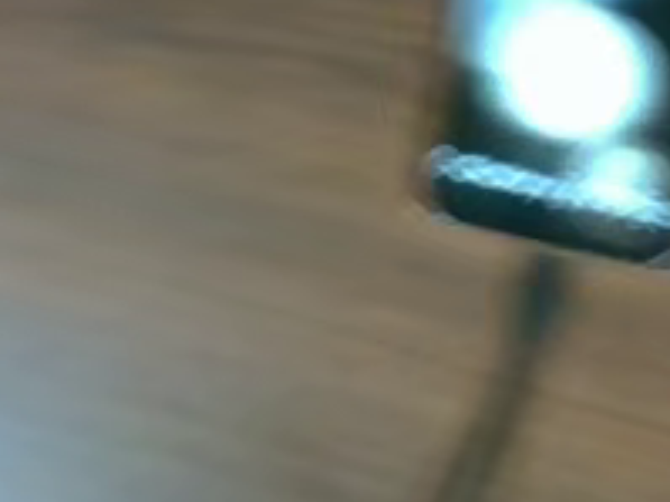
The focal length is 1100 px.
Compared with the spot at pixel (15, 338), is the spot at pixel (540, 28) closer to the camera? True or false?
True.
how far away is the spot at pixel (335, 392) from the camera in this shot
11.7 in.
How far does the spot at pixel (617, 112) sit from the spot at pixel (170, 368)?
5.5 in.
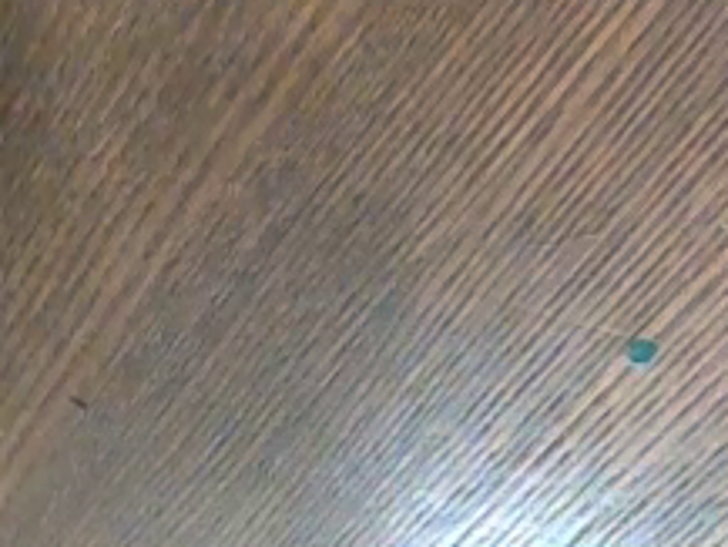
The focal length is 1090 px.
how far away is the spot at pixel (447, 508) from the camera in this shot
6.9 in.
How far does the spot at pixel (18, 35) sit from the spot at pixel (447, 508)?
3.8 in.
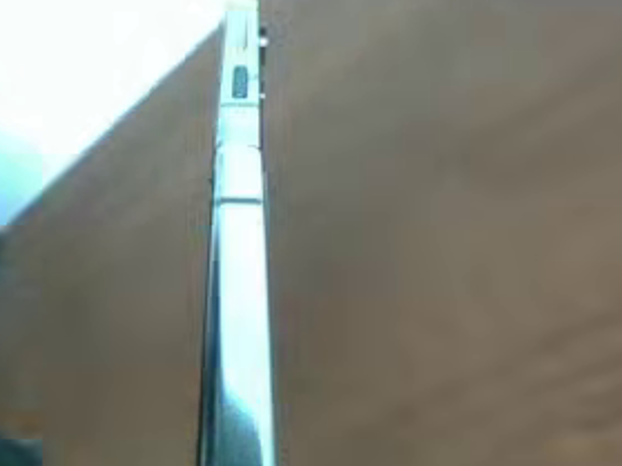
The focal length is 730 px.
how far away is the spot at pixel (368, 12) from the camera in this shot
19.0 in.
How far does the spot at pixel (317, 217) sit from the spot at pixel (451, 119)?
3.8 in.
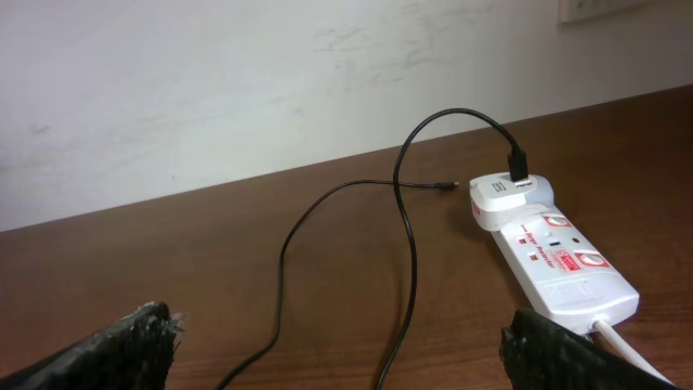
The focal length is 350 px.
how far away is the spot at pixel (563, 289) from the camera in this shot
10.3 in.
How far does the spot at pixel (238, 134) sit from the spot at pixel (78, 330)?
14.1 in.
